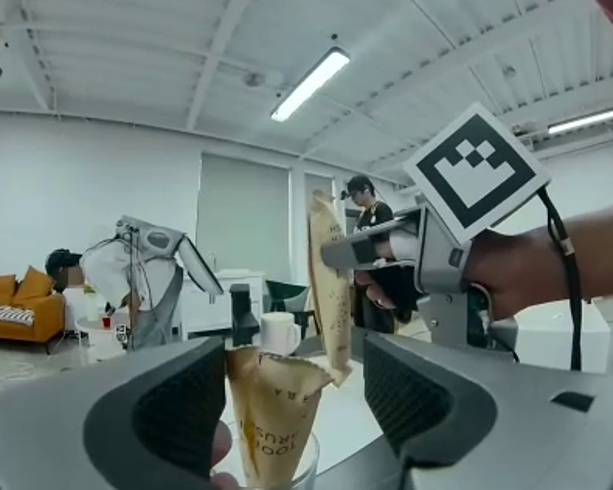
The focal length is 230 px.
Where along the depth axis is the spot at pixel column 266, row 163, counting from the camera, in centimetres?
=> 354.0 centimetres
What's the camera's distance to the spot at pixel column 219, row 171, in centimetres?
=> 312.9 centimetres
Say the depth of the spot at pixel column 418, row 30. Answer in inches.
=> 54.9 inches
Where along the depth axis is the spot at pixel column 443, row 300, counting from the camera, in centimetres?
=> 15.9 centimetres
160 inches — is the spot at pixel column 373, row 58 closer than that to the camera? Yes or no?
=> yes
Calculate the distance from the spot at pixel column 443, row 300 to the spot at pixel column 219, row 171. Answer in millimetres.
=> 3438 millimetres
